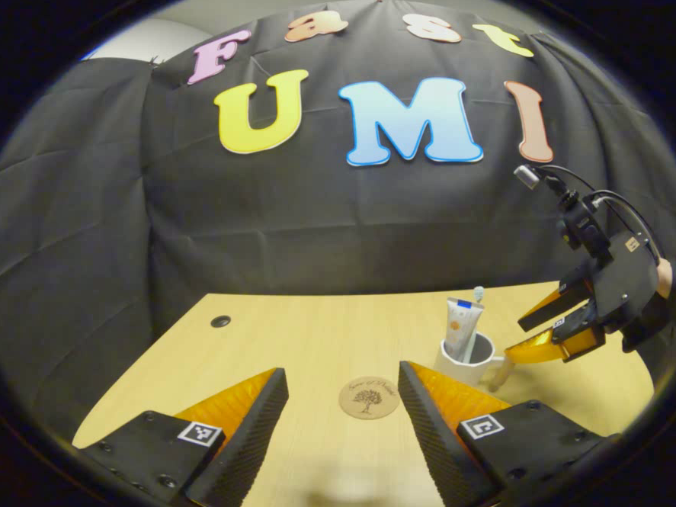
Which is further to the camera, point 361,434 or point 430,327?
point 430,327

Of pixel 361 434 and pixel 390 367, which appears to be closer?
pixel 361 434

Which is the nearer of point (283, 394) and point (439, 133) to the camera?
point (283, 394)

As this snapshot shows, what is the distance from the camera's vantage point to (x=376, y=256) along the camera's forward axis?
2.430 feet

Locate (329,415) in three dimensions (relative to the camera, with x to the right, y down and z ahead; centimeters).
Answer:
(-1.2, 26.4, 27.6)

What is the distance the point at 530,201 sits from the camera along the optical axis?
0.607 m

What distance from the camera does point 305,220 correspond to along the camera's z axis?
0.749m

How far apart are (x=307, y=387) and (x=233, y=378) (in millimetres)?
135

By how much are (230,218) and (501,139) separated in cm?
96.8

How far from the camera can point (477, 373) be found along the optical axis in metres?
0.242

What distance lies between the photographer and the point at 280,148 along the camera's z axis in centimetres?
70.3

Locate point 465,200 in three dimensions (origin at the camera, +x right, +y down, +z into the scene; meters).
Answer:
(0.392, -0.187, 0.657)

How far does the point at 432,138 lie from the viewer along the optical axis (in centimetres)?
63.2

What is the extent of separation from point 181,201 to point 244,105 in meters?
0.465

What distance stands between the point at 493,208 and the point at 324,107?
659mm

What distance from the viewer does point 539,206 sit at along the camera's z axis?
0.600 m

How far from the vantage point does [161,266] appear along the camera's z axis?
829 mm

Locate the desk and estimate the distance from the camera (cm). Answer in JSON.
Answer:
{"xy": [306, 335], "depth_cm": 46.8}
